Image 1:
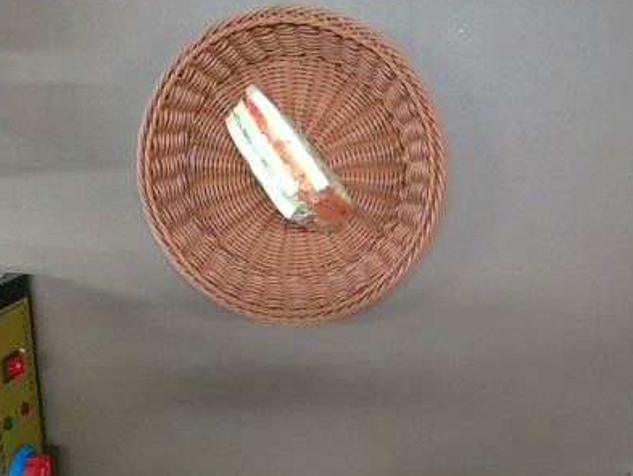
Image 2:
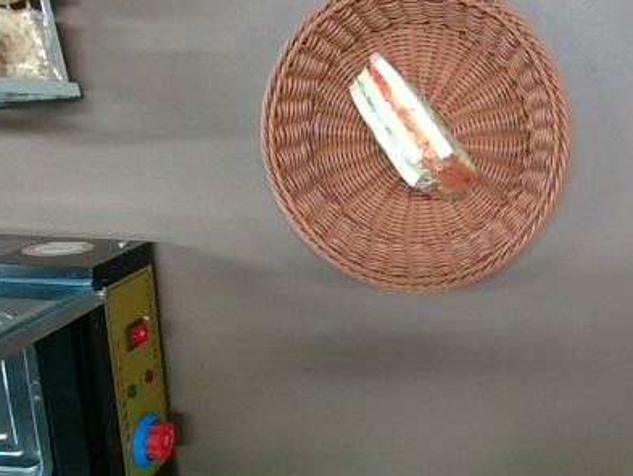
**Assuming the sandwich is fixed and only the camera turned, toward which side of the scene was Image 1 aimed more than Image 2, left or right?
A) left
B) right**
B

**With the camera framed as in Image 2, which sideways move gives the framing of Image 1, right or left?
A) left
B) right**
B

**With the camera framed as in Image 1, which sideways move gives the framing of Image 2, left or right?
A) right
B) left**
B

